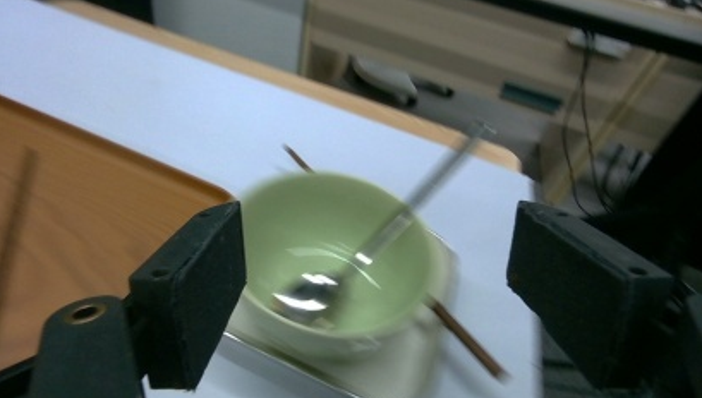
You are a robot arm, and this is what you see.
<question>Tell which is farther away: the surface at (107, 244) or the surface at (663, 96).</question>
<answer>The more distant is the surface at (663, 96).</answer>
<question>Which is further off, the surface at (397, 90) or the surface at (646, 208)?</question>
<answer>The surface at (397, 90) is further.</answer>
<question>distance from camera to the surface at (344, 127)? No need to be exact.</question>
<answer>It's 0.44 m away.</answer>
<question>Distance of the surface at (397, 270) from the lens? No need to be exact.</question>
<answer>About 0.24 m from the camera.</answer>
